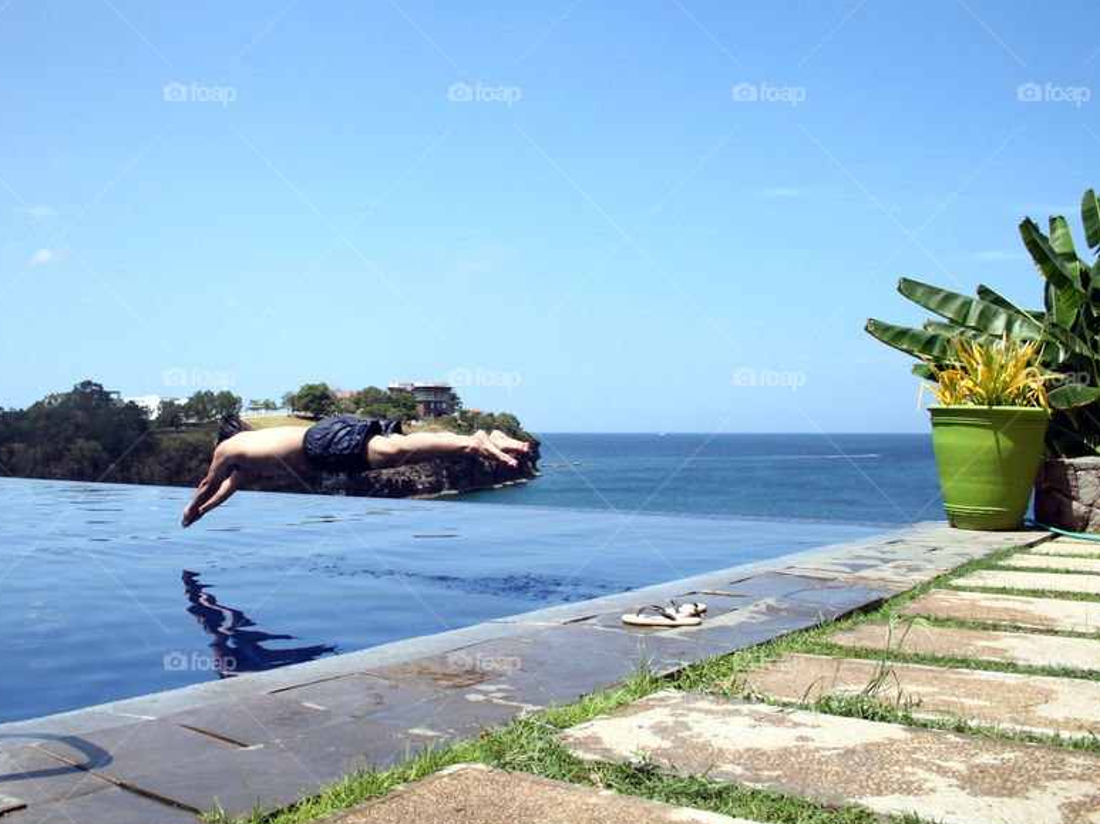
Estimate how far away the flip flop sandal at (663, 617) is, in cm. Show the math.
Endpoints: (621, 617), (703, 613)
True size ≈ 33.6 cm
Size in pixels = √((703 − 621)² + (617 − 613)²) = 82 px
Focal length ≈ 850 px
Distance from the camera = focal length × true size / size in pixels = 850 × 33.6 / 82 = 348.3 cm
